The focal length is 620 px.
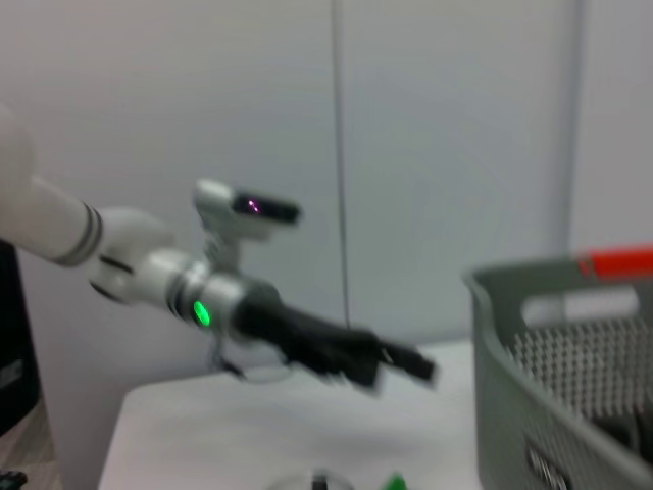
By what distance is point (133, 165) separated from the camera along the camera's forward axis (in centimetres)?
74.3

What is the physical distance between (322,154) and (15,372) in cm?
56.5

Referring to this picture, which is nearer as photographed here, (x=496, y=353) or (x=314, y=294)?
(x=496, y=353)

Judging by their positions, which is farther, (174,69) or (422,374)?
(174,69)

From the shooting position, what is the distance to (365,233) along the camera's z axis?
817 millimetres

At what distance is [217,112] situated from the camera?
743 millimetres

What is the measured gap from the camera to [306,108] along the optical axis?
760mm

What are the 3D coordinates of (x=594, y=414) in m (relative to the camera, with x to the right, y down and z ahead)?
(0.249, 0.161, 0.595)

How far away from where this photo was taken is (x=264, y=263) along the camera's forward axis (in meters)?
0.802

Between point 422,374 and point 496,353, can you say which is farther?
point 422,374

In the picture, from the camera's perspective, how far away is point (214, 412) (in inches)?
27.75

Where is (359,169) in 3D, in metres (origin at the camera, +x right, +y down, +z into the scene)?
(0.034, -0.098, 0.792)

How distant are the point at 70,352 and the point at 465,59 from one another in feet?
2.029

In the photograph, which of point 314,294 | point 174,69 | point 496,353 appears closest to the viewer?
point 496,353

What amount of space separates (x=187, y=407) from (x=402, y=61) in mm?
489

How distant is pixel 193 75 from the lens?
72.7cm

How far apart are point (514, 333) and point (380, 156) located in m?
0.318

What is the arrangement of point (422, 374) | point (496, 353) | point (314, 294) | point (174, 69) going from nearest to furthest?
point (496, 353) < point (422, 374) < point (174, 69) < point (314, 294)

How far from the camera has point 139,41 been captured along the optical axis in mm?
708

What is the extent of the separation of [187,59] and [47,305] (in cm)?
34.6

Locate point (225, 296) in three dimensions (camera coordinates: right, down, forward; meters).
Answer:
(-0.096, 0.045, 0.553)

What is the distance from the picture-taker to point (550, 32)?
78.6 centimetres

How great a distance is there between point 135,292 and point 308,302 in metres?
0.285
